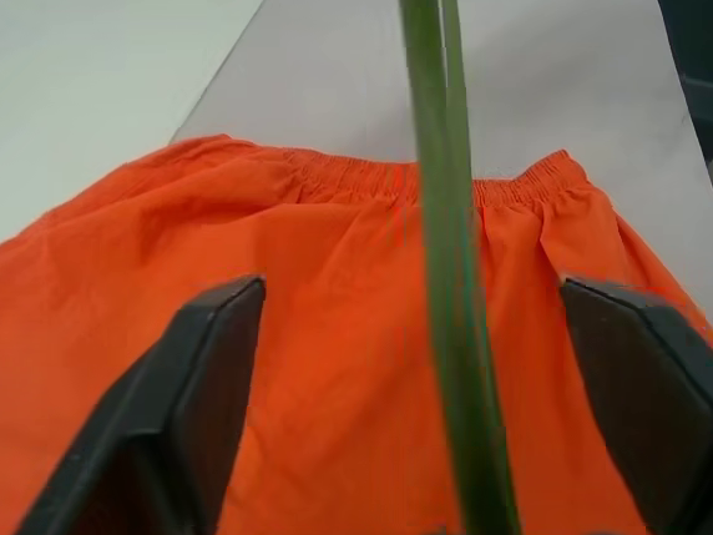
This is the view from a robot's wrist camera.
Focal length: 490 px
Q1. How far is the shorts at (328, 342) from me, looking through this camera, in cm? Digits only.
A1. 20.4

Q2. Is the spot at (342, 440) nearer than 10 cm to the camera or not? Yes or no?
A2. No

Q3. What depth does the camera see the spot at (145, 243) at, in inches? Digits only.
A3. 9.2

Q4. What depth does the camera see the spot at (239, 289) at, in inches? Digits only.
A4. 3.6

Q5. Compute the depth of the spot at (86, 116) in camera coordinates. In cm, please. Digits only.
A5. 34.8

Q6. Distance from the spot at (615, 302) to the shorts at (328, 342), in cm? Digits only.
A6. 13.5

